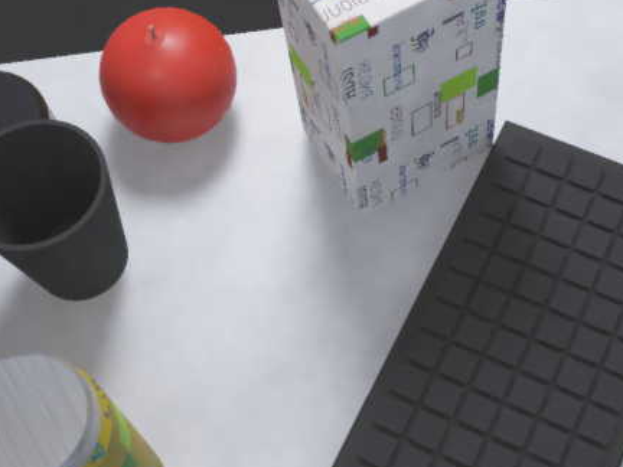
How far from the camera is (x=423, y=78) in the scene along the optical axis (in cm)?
53.2

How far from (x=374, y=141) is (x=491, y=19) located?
88 millimetres

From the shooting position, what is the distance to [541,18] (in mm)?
672

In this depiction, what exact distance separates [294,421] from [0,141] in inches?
8.18

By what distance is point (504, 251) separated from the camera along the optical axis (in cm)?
58.5

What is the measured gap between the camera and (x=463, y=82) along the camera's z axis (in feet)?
1.822

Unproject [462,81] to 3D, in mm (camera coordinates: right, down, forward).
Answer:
(77, -78, 553)

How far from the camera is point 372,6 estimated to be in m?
0.479

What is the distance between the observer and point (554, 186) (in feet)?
1.965

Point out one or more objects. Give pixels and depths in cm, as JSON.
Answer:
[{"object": "jar", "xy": [58, 453], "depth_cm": 43.7}, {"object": "cup", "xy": [42, 202], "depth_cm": 61.2}, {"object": "box", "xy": [394, 35], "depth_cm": 48.9}]

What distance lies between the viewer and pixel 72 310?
61.3 centimetres

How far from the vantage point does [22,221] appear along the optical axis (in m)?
0.606

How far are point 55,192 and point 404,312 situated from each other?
20.3cm

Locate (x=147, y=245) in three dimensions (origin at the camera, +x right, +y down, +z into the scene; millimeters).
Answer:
(-92, 7, 627)
